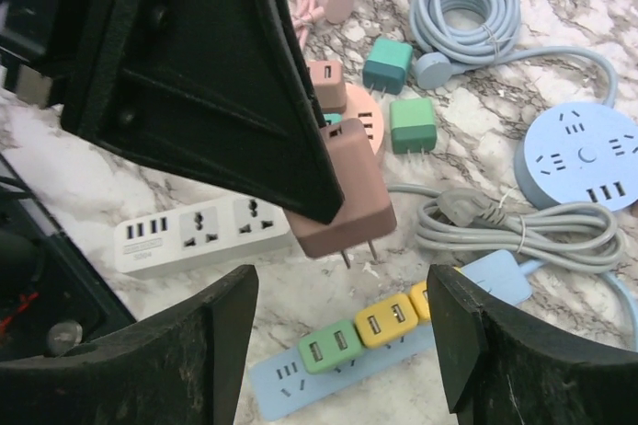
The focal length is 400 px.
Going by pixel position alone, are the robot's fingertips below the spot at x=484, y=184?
Yes.
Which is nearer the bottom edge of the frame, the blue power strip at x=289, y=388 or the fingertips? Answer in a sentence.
The blue power strip at x=289, y=388 is nearer the bottom of the frame than the fingertips.
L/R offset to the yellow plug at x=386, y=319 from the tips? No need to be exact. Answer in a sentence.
My estimate is 24 millimeters to the right.
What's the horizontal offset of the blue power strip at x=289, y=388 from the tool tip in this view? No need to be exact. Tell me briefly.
48 millimeters to the left, approximately.
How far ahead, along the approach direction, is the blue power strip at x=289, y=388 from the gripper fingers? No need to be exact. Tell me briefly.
Roughly 16 millimeters ahead of the tips.
